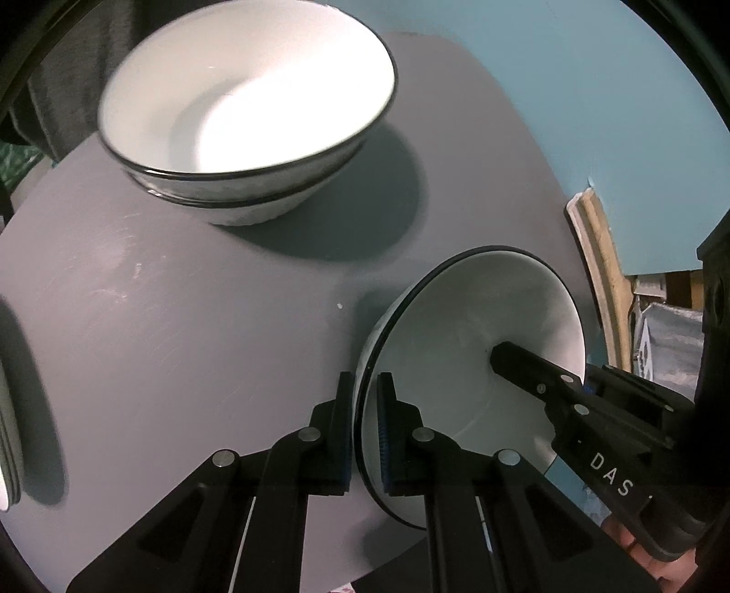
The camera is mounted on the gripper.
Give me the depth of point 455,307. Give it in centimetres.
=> 11.7cm.
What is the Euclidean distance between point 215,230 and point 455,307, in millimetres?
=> 120mm.
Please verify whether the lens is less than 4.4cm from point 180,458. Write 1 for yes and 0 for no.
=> 0
